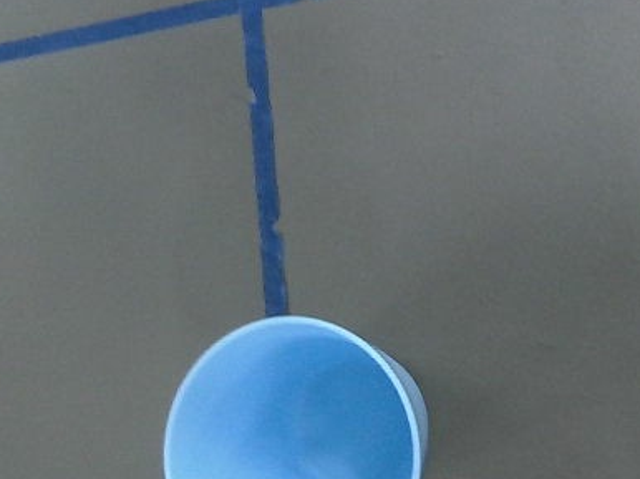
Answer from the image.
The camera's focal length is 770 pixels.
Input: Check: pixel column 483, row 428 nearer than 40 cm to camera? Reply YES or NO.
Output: YES
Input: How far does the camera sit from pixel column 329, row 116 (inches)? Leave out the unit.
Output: 12.8
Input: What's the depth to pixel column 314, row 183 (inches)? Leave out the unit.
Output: 12.8
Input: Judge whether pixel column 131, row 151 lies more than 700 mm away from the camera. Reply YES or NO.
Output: NO
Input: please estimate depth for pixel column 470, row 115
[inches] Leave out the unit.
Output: 12.1
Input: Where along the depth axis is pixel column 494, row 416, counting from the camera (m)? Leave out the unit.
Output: 0.291
